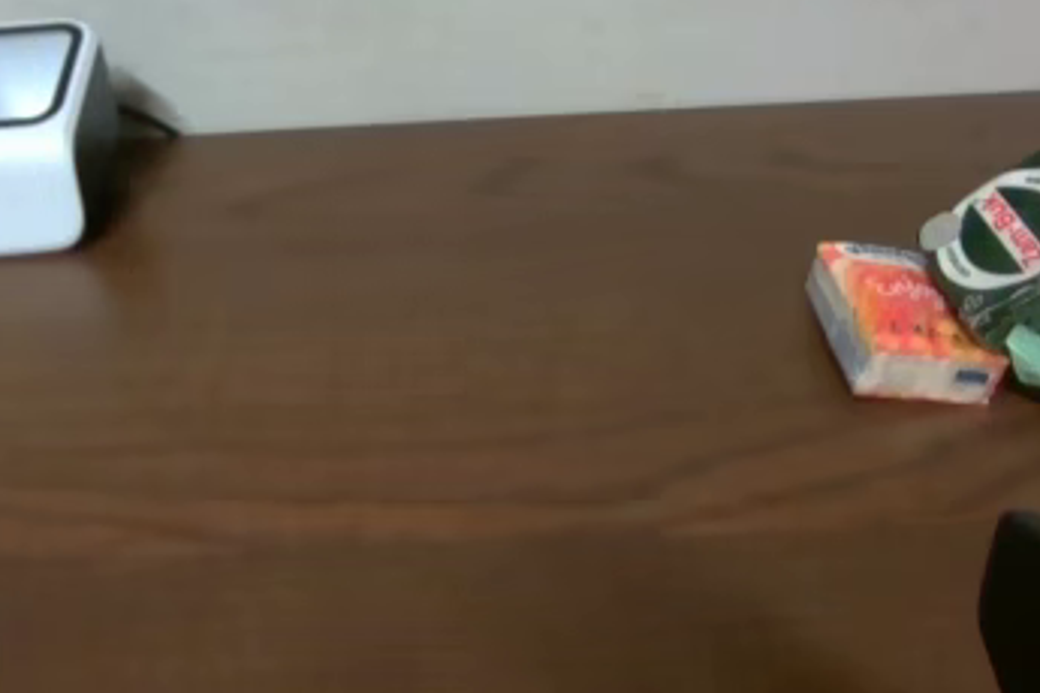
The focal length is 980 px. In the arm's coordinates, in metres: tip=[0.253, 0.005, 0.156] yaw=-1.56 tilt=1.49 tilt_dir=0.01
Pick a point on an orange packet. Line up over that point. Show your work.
Orange packet: pixel (896, 317)
Spot straight below the gripper: below the image
Offset right in the image ≈ 0.155 m
Offset up in the image ≈ 0.241 m
Image right, in the arm's axes = (cos(yaw), sin(yaw)) = (cos(-1.56), sin(-1.56)) = (0.011, -1.000)
Image up, in the arm's axes = (-sin(yaw), cos(yaw)) = (1.000, 0.011)
Move = offset right * image right + offset up * image up = 0.155 * (0.011, -1.000) + 0.241 * (1.000, 0.011) = (0.243, -0.152) m
New position = tip + move = (0.253, 0.005) + (0.243, -0.152) = (0.496, -0.147) m
Length of the move = sqrt(0.243^2 + (-0.152)^2) = 0.287 m
Lined up to begin with (within 0.02 m)? 0.287 >= 0.02, so no
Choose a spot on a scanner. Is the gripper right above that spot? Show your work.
Scanner: pixel (1, 137)
Spot straight below the gripper: below the image
Offset right in the image ≈ -0.225 m
Offset up in the image ≈ 0.370 m
Image right, in the arm's axes = (cos(yaw), sin(yaw)) = (cos(-1.56), sin(-1.56)) = (0.011, -1.000)
Image up, in the arm's axes = (-sin(yaw), cos(yaw)) = (1.000, 0.011)
Move = offset right * image right + offset up * image up = -0.225 * (0.011, -1.000) + 0.370 * (1.000, 0.011) = (0.368, 0.229) m
New position = tip + move = (0.253, 0.005) + (0.368, 0.229) = (0.621, 0.234) m
Length of the move = sqrt(0.368^2 + 0.229^2) = 0.433 m
Lined up (within 0.02 m)? 0.433 >= 0.02, so no
